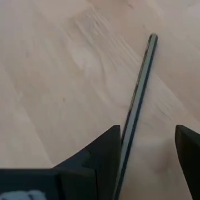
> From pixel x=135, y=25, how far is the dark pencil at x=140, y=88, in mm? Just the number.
68
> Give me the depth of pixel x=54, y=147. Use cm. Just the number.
11.7
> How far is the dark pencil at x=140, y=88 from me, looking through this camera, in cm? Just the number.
13.0
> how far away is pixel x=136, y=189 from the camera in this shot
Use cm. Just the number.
10.1
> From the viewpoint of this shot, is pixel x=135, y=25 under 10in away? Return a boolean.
True
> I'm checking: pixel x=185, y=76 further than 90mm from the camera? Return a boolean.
True
